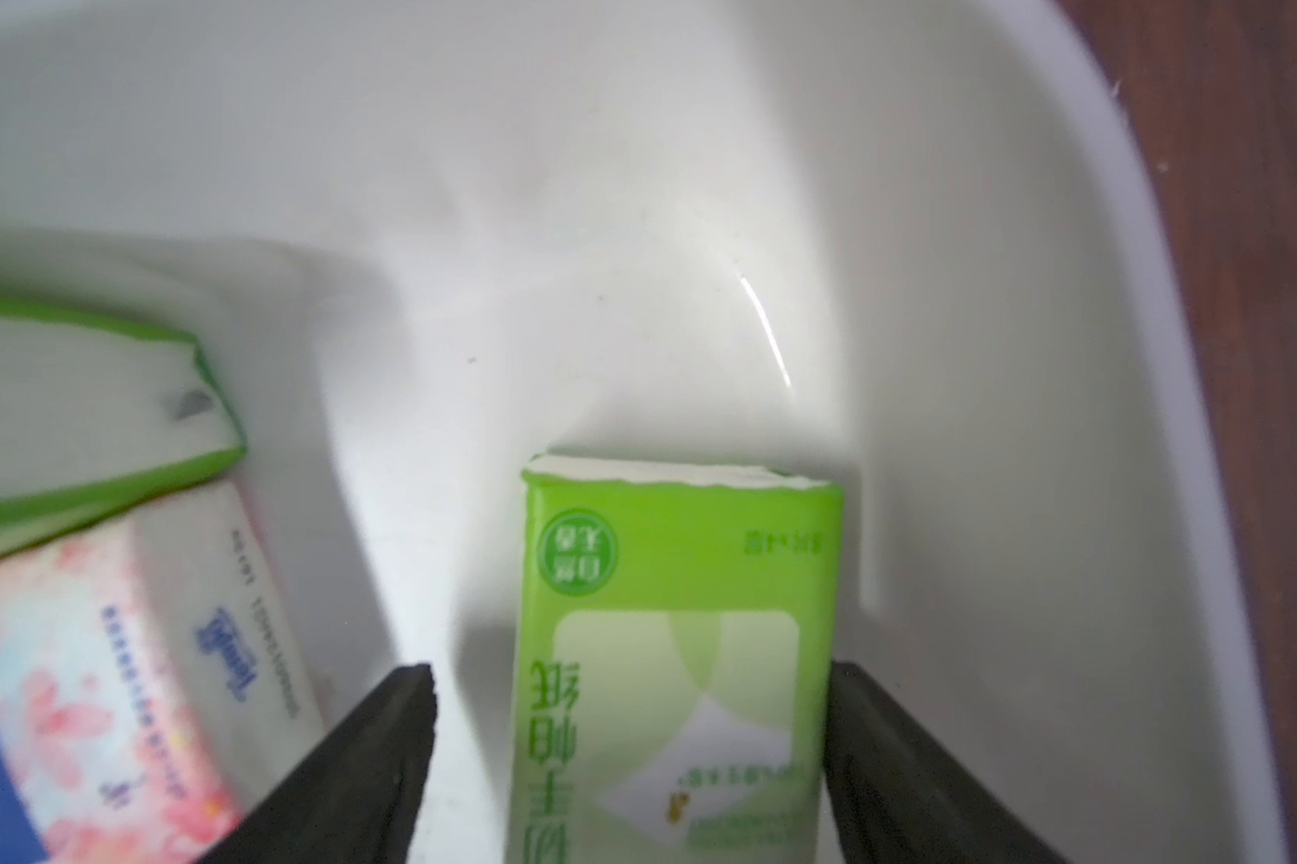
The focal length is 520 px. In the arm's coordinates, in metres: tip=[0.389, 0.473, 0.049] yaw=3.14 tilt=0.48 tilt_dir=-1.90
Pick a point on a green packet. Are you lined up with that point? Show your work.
Green packet: at (682, 563)
Going straight down, the gripper lands at: (622, 702)
Offset right in the picture ≈ 0.006 m
Offset up in the picture ≈ 0.028 m
Picture right, in the arm's axes = (cos(yaw), sin(yaw)) = (cos(3.14), sin(3.14)) = (-1.000, 0.002)
Picture up, in the arm's axes = (-sin(yaw), cos(yaw)) = (-0.002, -1.000)
Move = offset right · picture right + offset up · picture up = 0.006 · (-1.000, 0.002) + 0.028 · (-0.002, -1.000) = (-0.006, -0.028) m
Target = tip + move = (0.389, 0.473) + (-0.006, -0.028) = (0.383, 0.445) m
Length of the move = √((-0.006)² + (-0.028)²) = 0.029 m
Lined up (within 0.02 m)? 0.029 ≥ 0.02, so no
